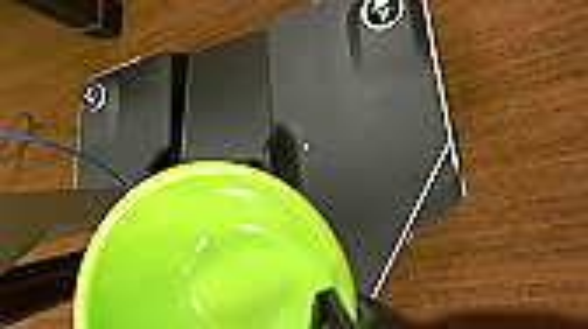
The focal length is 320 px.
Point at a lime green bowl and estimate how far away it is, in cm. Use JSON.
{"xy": [211, 253], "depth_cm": 16.7}
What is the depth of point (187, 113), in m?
0.578
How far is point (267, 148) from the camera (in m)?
0.426
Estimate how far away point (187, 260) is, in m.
0.166
